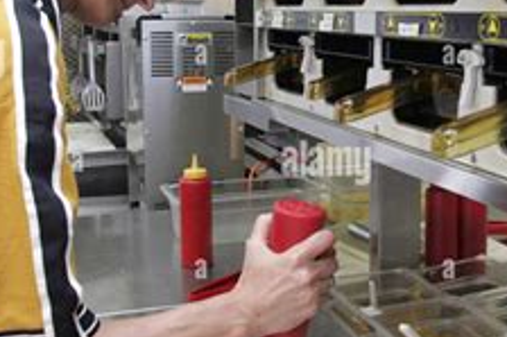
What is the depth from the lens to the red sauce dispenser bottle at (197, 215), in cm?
215.0
